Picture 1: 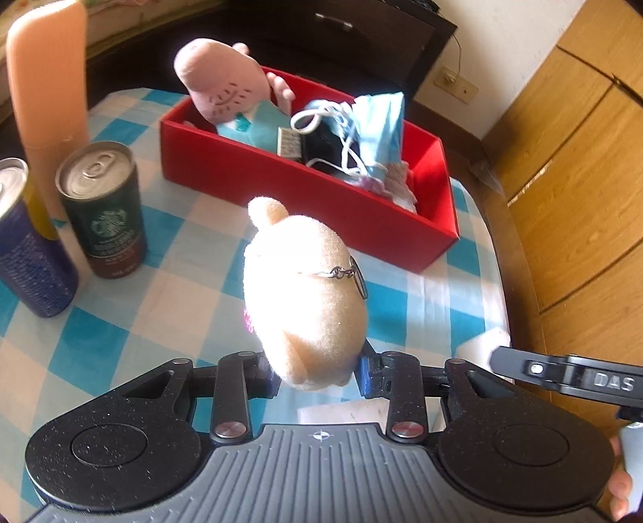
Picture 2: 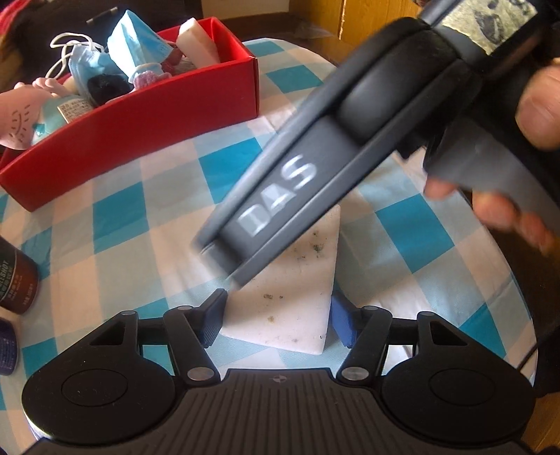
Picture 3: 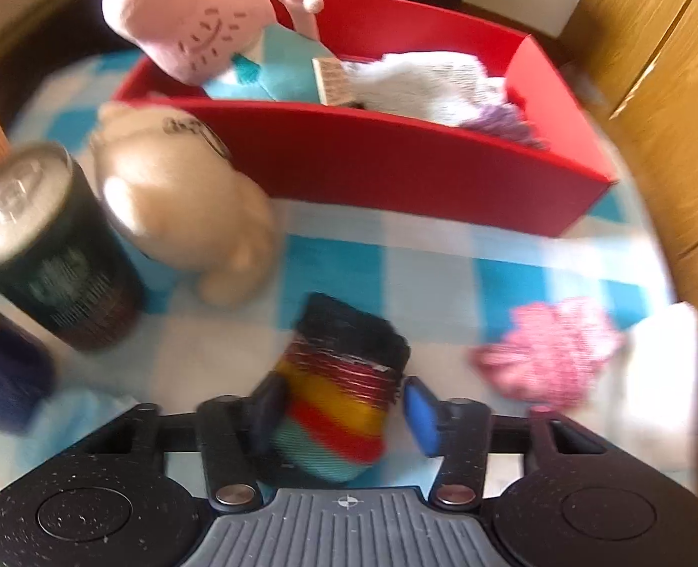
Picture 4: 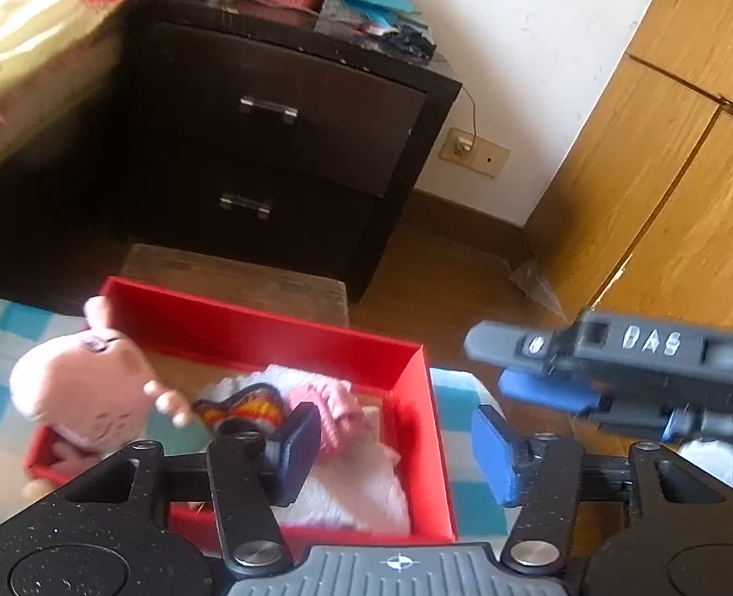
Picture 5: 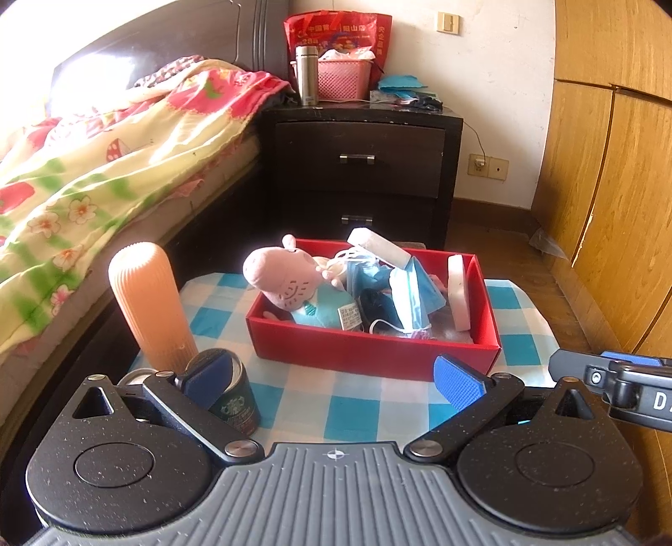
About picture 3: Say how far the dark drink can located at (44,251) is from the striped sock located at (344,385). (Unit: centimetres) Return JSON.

{"result_cm": 11.2}

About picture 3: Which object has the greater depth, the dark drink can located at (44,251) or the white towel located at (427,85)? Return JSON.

{"result": "white towel"}

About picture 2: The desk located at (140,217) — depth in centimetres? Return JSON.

{"result_cm": 19.2}

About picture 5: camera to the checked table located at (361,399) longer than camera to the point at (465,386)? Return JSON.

{"result": true}

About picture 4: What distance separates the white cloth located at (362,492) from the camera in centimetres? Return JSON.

{"result_cm": 33.2}

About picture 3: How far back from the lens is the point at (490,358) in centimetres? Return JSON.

{"result_cm": 17.8}

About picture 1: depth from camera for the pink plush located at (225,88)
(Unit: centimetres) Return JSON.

{"result_cm": 20.4}

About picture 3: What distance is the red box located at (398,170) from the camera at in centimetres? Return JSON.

{"result_cm": 18.6}

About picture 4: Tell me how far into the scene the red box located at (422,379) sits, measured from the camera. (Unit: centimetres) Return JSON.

{"result_cm": 39.2}

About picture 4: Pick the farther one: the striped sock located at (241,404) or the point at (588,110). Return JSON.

{"result": "point at (588,110)"}

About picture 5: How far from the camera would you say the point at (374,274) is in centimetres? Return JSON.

{"result_cm": 38.4}

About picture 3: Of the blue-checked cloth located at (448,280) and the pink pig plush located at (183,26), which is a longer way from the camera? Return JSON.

{"result": "blue-checked cloth"}

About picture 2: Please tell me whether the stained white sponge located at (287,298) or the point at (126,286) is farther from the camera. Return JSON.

{"result": "point at (126,286)"}

